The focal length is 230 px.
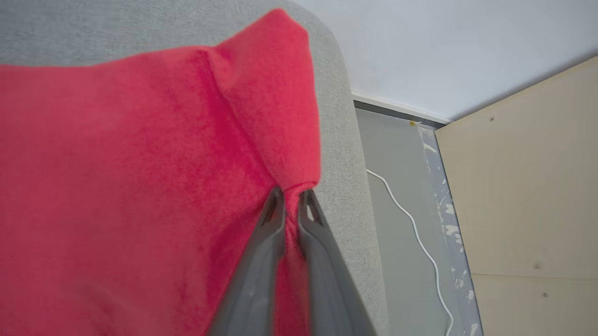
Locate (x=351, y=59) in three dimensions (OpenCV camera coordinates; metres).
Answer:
(0.127, -0.305, 0.557)

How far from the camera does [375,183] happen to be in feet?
2.424

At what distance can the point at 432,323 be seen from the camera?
0.674 metres

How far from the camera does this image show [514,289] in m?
0.691

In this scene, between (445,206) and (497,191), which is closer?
(497,191)

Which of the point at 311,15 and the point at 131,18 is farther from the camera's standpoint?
the point at 311,15

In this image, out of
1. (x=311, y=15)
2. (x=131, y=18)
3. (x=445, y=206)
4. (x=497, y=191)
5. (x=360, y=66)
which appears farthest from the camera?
(x=445, y=206)

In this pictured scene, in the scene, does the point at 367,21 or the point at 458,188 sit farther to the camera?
the point at 458,188

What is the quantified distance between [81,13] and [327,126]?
23.5 centimetres

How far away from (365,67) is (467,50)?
0.245 m

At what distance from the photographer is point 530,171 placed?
0.656 metres

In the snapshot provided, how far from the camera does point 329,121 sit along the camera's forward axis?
27.1 cm

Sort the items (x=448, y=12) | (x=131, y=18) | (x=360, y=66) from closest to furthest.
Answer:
(x=131, y=18) < (x=448, y=12) < (x=360, y=66)

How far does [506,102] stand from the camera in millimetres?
709

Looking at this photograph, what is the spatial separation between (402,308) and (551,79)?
0.763 m

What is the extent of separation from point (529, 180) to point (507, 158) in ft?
0.307

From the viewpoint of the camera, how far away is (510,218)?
708mm

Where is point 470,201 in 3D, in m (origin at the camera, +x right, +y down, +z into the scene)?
(0.625, 0.064, 0.827)

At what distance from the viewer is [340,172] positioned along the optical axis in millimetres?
262

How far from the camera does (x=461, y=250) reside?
2.717 feet

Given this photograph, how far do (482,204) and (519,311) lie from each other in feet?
1.143

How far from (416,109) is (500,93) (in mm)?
248

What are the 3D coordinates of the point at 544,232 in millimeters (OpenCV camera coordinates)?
(702, 137, 623)
